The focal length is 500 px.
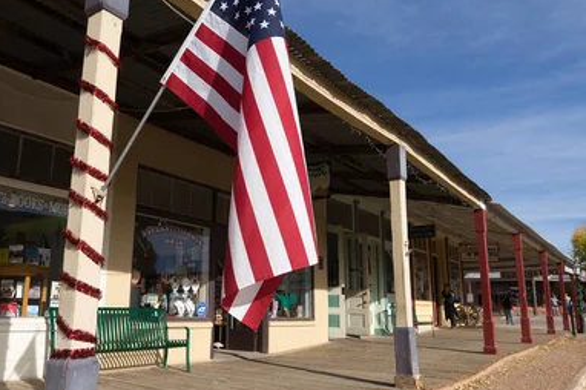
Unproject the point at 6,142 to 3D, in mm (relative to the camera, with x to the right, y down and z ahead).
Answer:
(-3517, -655, 5861)

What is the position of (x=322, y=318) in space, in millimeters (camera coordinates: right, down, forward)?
(636, 2729, 11222)

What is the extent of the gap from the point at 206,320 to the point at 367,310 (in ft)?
21.9

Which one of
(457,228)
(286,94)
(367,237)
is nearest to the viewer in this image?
(286,94)

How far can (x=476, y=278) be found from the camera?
40.9 meters

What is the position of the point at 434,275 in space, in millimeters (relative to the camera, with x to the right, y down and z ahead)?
(5271, 3041, 19645)

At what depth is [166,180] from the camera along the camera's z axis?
8.01 metres

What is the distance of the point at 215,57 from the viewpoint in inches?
135

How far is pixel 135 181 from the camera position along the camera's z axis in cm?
732

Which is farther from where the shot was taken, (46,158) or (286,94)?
(46,158)

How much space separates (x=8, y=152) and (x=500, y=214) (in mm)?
10328

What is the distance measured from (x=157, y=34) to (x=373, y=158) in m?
5.03

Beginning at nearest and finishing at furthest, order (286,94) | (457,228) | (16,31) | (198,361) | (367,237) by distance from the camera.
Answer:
1. (286,94)
2. (16,31)
3. (198,361)
4. (367,237)
5. (457,228)

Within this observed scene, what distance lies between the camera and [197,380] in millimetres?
6273

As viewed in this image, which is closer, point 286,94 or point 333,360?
point 286,94

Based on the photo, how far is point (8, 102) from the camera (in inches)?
232

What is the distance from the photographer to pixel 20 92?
6.06m

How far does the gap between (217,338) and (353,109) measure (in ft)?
19.9

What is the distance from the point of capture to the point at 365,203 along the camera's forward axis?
14.4m

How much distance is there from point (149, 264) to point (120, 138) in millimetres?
1970

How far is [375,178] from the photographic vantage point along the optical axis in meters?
10.4

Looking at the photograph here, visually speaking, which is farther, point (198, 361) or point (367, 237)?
point (367, 237)

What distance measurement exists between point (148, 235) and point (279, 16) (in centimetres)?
497
